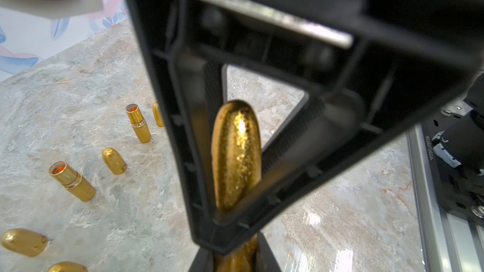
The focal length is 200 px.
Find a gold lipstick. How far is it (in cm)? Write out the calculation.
Location: (138, 124)
Edges: (129, 104), (147, 141)
Apparent size = √((147 - 129)² + (141 - 104)²) = 41 px
True size ≈ 5.9 cm
Distance = focal length · true size / apparent size = 200 · 5.9 / 41 = 28.8 cm
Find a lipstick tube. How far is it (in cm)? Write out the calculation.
Location: (73, 181)
Edges: (54, 164), (91, 198)
Apparent size = √((91 - 54)² + (198 - 164)²) = 50 px
True size ≈ 5.8 cm
Distance = focal length · true size / apparent size = 200 · 5.8 / 50 = 23.2 cm
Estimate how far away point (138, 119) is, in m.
0.269
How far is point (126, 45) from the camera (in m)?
0.471
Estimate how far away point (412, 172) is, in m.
0.282
